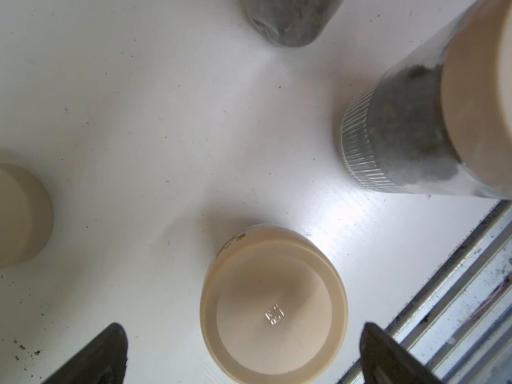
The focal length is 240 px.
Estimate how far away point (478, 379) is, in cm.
20.6
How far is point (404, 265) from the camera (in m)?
0.203
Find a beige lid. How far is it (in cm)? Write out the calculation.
Location: (273, 295)
Edges: (203, 290), (345, 329)
Size in pixels = √((345 - 203)² + (329 - 290)²) = 147 px
Physical size ≈ 7.8 cm
Distance from the camera = focal length · physical size / size in pixels = 240 · 7.8 / 147 = 12.7 cm
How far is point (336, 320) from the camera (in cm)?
12.7
